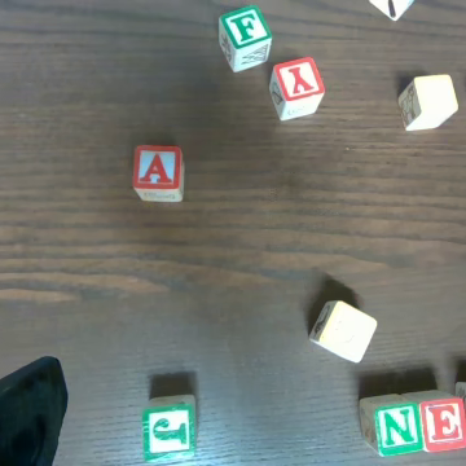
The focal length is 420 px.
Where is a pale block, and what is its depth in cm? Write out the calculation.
Position in the image: (430, 105)
Edge pixels: (421, 77), (434, 127)
Size in the image = √((434 − 421)² + (127 − 77)²) = 52 px
Real size ≈ 4.0 cm
Depth = focal length × real size ÷ size in the image = 420 × 4.0 ÷ 52 = 32.3 cm
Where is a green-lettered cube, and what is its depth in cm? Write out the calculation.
Position in the image: (171, 412)
Edge pixels: (143, 429), (194, 427)
Size in the image = √((194 − 143)² + (429 − 427)²) = 51 px
Real size ≈ 3.0 cm
Depth = focal length × real size ÷ size in the image = 420 × 3.0 ÷ 51 = 24.7 cm
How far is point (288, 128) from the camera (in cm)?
32.5
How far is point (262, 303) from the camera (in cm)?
29.8
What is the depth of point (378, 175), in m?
0.326
